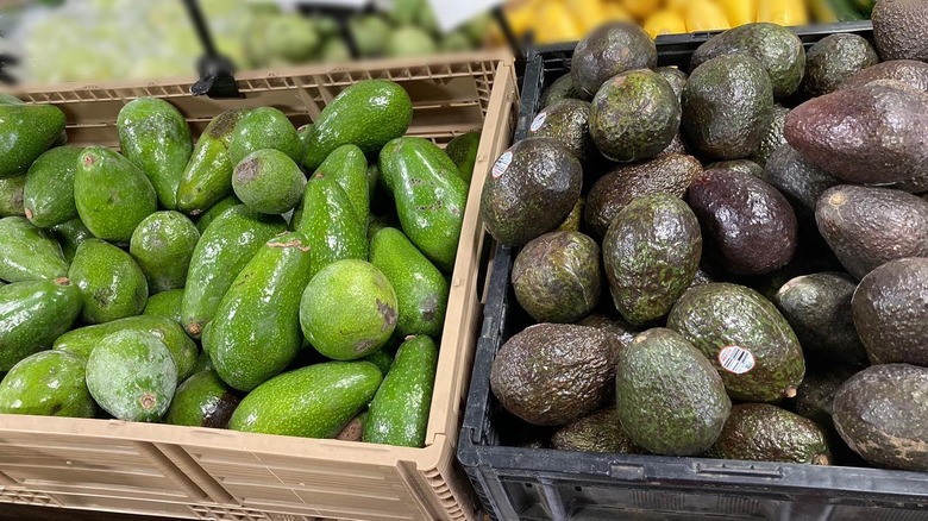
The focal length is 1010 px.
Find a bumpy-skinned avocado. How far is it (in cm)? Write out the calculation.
Position in the image: (741, 340)
Edge pixels: (687, 292), (795, 388)
Size in pixels = √((795 - 687)² + (388 - 292)²) = 144 px
Actual size ≈ 10.0 cm
Depth = focal length × actual size / size in pixels = 1010 × 10.0 / 144 = 70.1 cm
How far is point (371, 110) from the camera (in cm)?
94.8
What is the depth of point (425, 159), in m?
0.90
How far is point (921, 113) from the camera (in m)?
0.71
